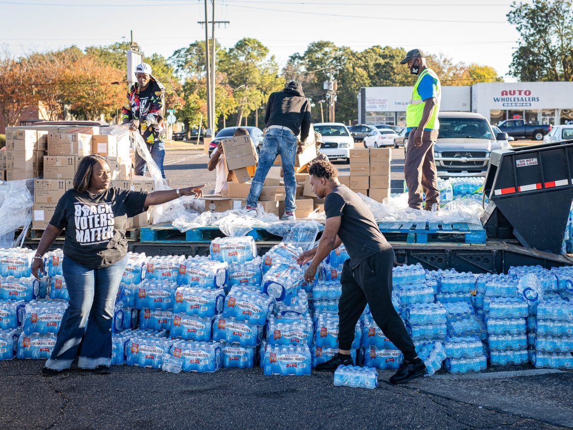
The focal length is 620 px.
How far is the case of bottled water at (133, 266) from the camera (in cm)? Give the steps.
Endpoints: (137, 253), (131, 284)
True size ≈ 31.6 cm
Size in pixels = √((137 - 131)² + (284 - 253)²) = 32 px
Distance = focal length · true size / size in pixels = 620 · 31.6 / 32 = 612.2 cm
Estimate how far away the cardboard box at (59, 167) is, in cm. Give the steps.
Endpoints: (43, 167), (75, 167)
True size ≈ 40.2 cm
Size in pixels = 75 - 43 = 32 px
Distance = focal length · true size / size in pixels = 620 · 40.2 / 32 = 778.9 cm
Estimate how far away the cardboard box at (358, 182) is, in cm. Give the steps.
Endpoints: (349, 183), (369, 183)
True size ≈ 27.5 cm
Size in pixels = 369 - 349 = 20 px
Distance = focal length · true size / size in pixels = 620 · 27.5 / 20 = 852.5 cm
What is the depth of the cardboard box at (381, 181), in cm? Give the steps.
Endpoints: (369, 181), (390, 182)
True size ≈ 29.8 cm
Size in pixels = √((390 - 369)² + (182 - 181)²) = 21 px
Distance = focal length · true size / size in pixels = 620 · 29.8 / 21 = 879.8 cm
